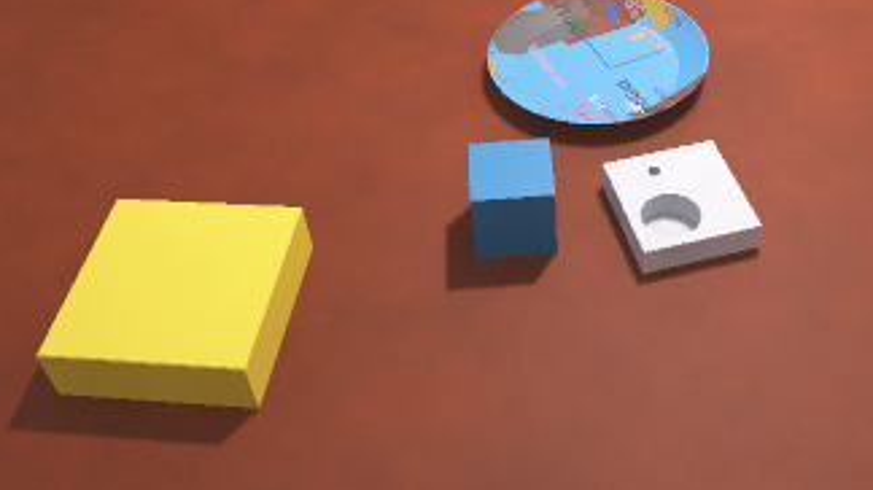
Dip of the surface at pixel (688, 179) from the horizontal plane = 0°
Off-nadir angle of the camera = 44°
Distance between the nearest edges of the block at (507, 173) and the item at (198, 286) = 4 in
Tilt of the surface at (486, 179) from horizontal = 0°
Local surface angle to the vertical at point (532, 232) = 0°
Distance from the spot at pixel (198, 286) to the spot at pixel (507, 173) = 7 in
